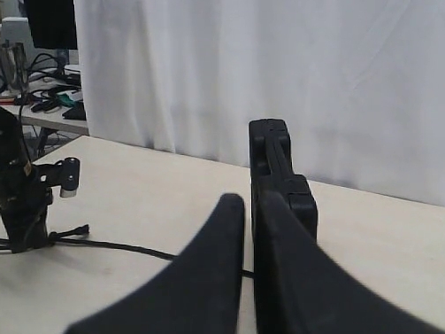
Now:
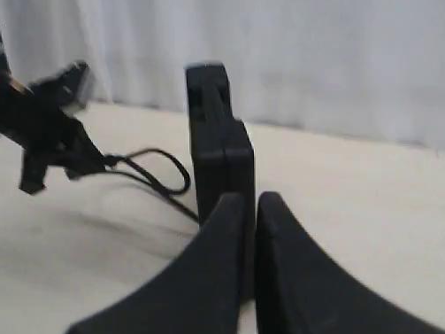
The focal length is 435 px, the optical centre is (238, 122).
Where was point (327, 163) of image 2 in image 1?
[379, 222]
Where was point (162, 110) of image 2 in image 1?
[221, 162]
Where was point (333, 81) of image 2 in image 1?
[386, 142]
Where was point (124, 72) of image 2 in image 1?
[187, 123]
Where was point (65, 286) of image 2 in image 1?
hidden
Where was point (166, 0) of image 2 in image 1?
[231, 61]
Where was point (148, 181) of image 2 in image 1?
hidden
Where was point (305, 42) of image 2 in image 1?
[359, 104]
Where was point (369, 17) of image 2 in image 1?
[423, 83]
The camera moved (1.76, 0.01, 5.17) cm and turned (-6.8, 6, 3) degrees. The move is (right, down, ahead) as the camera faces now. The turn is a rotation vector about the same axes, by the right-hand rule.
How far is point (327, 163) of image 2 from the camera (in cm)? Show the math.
Match in image 1: (379, 222)
Lens distortion: small
Corrected for the turn = (379, 222) rotated by (6.8, -6, -3) degrees = (331, 161)
Parallax in x = 331 − 327 = 4 px, too small to triangulate
Estimated depth ≈ 77.3 cm
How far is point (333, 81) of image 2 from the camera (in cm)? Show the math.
Match in image 1: (386, 142)
Lens distortion: small
Corrected for the turn = (386, 142) rotated by (6.8, -6, -3) degrees = (337, 84)
Parallax in x = 337 − 333 = 4 px, too small to triangulate
Estimated depth ≈ 80.3 cm
